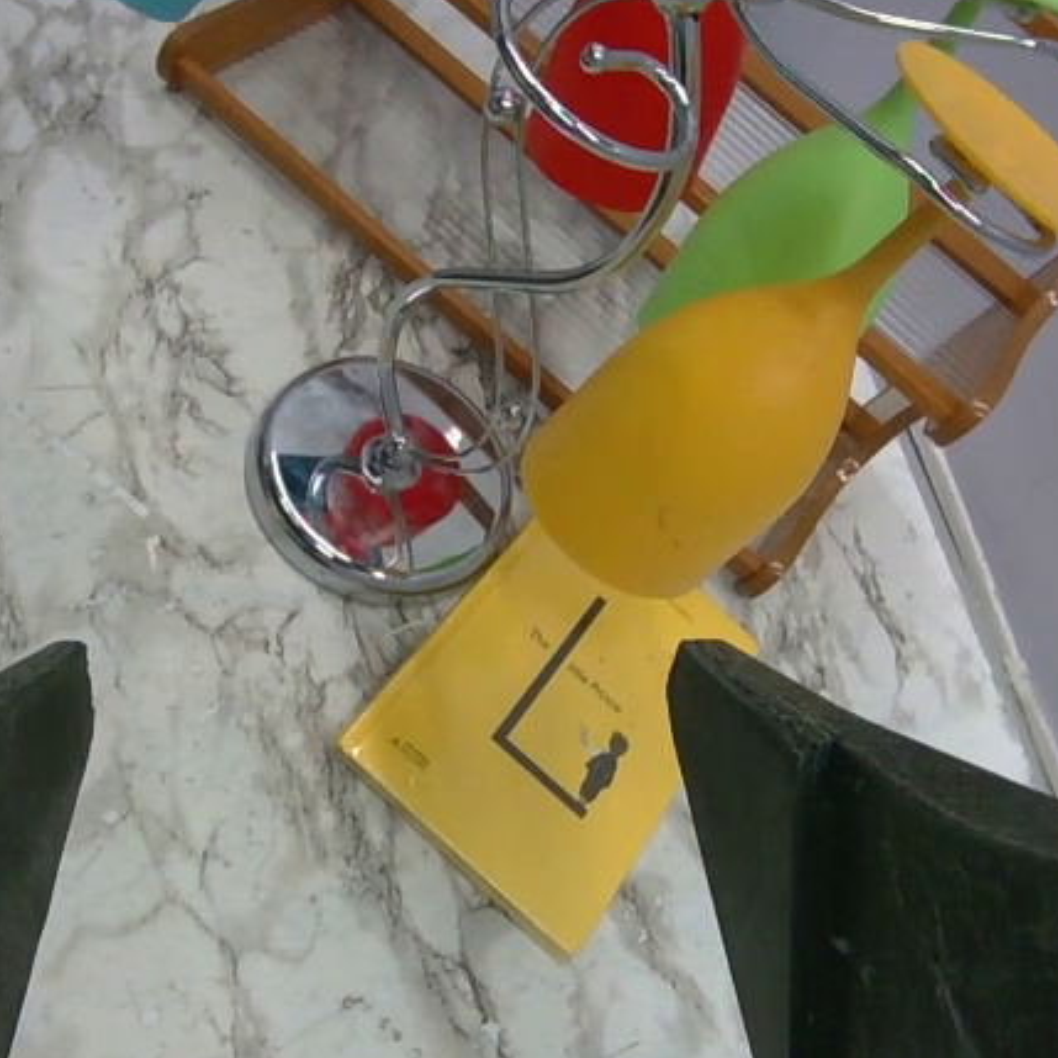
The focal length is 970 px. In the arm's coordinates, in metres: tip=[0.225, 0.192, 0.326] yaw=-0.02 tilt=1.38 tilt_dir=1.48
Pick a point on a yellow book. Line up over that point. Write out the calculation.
Yellow book: at (516, 738)
Where the gripper would land: (160, 910)
Error right in the picture: about 0.162 m
Error up in the picture: about 0.083 m
Picture right, in the arm's axes = (cos(yaw), sin(yaw)) = (cos(-0.02), sin(-0.02)) = (1.000, -0.020)
Picture up, in the arm's axes = (-sin(yaw), cos(yaw)) = (0.020, 1.000)
Move = error right * picture right + error up * picture up = 0.162 * (1.000, -0.020) + 0.083 * (0.020, 1.000) = (0.164, 0.080) m
Target = tip + move = (0.225, 0.192) + (0.164, 0.080) = (0.389, 0.272) m
Length of the move = sqrt(0.164^2 + 0.080^2) = 0.182 m
Lined up already (within 0.02 m)? 0.182 >= 0.02, so no
